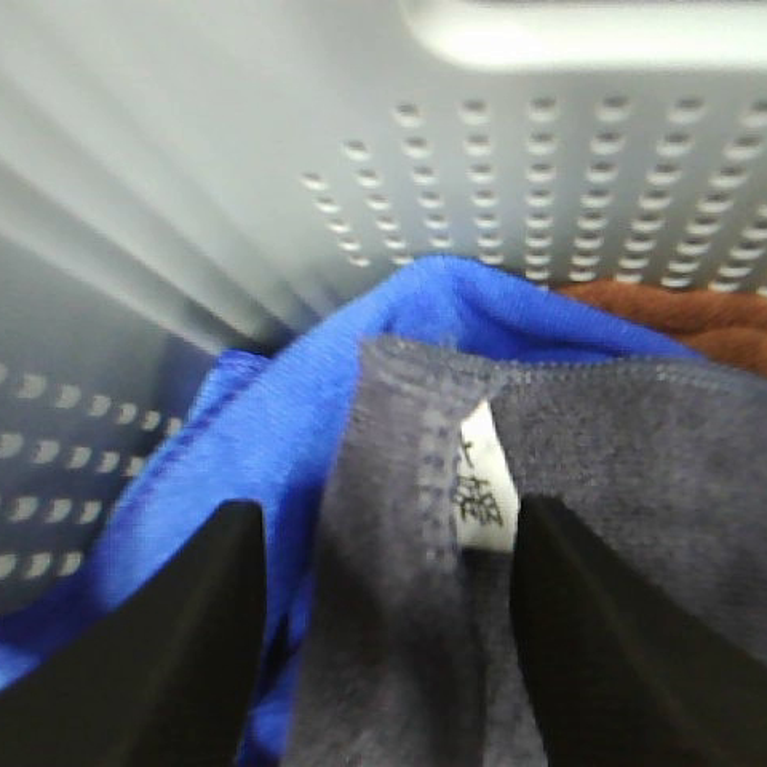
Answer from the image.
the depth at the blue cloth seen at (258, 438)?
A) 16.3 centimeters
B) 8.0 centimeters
A) 16.3 centimeters
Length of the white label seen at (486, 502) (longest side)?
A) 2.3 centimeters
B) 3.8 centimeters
A) 2.3 centimeters
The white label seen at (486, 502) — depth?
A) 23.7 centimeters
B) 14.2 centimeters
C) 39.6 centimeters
B) 14.2 centimeters
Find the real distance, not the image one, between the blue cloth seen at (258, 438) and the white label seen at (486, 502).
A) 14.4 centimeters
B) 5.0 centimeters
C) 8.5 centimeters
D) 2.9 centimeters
B) 5.0 centimeters
